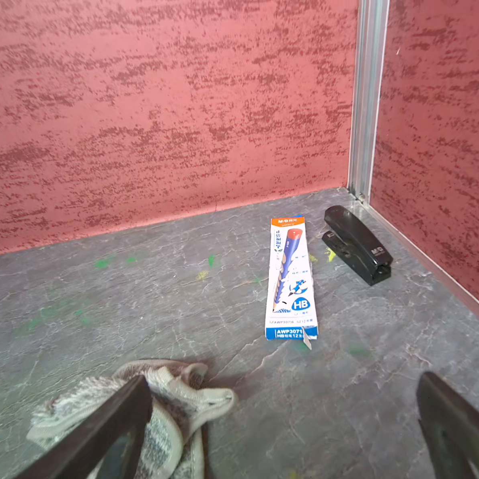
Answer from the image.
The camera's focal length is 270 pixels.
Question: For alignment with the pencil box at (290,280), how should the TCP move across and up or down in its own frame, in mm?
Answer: right by 9 mm and down by 87 mm

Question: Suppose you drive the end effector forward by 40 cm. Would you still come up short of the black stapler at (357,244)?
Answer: no

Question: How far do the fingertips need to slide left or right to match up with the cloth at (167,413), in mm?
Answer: left by 77 mm

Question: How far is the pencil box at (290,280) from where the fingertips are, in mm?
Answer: 209 mm

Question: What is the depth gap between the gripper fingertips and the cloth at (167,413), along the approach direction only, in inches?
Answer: 2.0 in

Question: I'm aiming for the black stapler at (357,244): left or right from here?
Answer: right

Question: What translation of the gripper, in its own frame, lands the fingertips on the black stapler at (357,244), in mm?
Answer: right by 89 mm, down by 62 mm and forward by 223 mm

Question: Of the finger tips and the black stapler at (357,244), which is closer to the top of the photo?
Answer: the black stapler at (357,244)

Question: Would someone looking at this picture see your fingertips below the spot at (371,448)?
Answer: no

